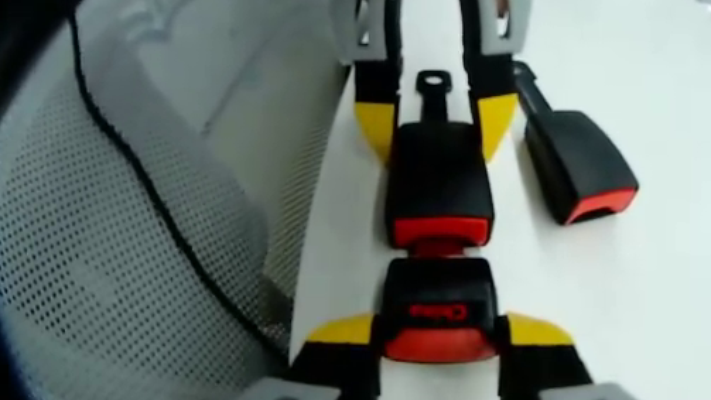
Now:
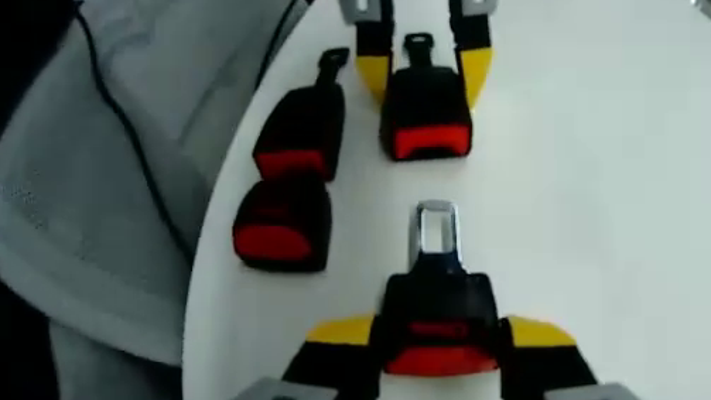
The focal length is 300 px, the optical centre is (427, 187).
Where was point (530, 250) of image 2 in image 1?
[665, 313]
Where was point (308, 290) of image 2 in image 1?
[469, 383]
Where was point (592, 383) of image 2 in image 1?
on the gripper
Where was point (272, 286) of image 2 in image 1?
[419, 382]
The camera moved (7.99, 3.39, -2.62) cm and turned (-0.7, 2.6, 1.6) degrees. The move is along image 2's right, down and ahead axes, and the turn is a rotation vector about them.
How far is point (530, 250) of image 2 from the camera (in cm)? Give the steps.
Match in image 1: (665, 313)
Lens distortion: too large to triangulate
Depth ~ 15.7 cm
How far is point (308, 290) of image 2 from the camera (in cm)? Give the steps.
Match in image 1: (469, 383)
Lens distortion: too large to triangulate
Depth ~ 14.4 cm
